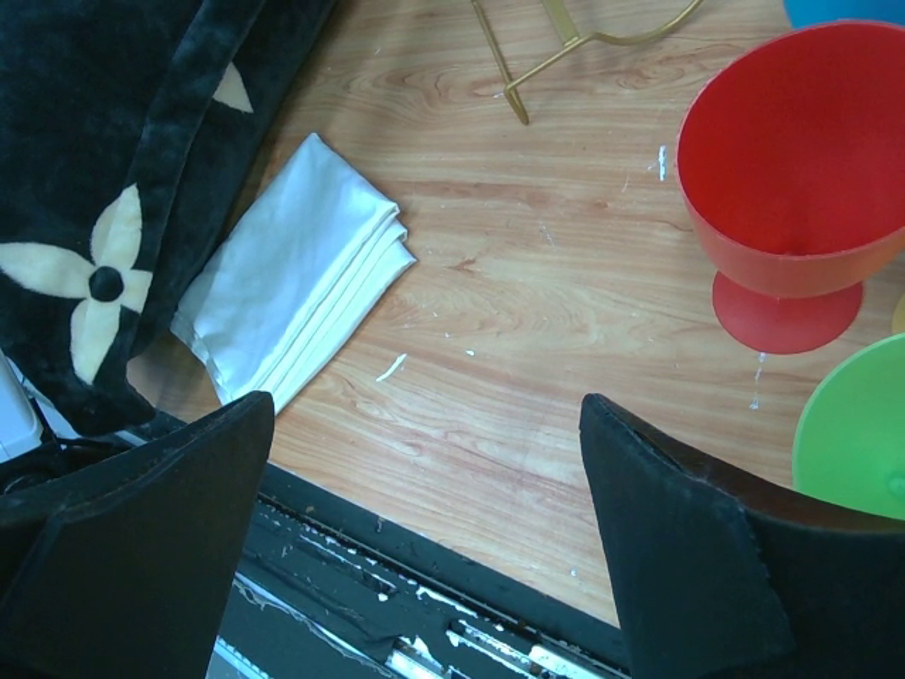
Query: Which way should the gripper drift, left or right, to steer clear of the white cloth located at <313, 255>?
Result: Right
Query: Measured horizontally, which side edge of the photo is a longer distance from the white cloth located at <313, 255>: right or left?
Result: Right
